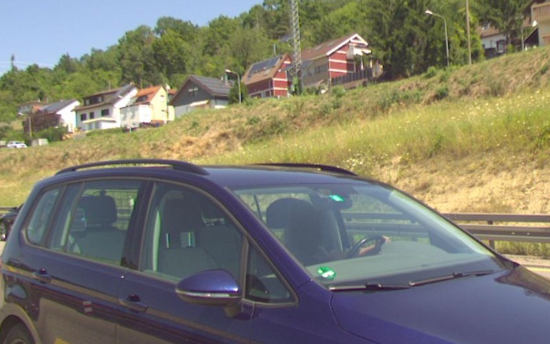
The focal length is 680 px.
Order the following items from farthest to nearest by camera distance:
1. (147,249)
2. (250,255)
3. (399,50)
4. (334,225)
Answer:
(399,50) → (147,249) → (250,255) → (334,225)

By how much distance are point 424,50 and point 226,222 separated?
65.0 metres

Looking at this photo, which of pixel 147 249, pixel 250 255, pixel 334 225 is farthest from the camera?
pixel 147 249

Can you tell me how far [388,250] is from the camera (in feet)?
13.9

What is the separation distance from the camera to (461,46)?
64592 mm

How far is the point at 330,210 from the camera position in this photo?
15.0ft

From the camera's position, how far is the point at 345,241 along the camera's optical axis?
177 inches

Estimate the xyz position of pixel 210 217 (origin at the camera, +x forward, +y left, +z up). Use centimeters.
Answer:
(491, 44, -31)

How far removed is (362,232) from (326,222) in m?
0.32

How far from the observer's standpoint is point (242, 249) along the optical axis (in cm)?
497

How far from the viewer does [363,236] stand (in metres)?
4.25

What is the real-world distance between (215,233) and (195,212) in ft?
0.83

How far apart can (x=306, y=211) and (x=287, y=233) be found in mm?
191

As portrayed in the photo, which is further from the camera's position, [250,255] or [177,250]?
[177,250]

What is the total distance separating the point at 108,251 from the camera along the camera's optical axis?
4772mm

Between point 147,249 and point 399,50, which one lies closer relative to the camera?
point 147,249

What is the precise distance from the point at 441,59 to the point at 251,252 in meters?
62.4

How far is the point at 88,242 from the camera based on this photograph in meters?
4.73

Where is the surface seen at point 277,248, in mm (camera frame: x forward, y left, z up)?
(4746, -35, -516)

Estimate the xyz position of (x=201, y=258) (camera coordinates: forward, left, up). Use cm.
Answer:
(591, 60, -72)

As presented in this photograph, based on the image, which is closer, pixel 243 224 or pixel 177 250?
pixel 243 224

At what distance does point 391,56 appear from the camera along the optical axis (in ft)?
222

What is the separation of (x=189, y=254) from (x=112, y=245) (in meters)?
1.19
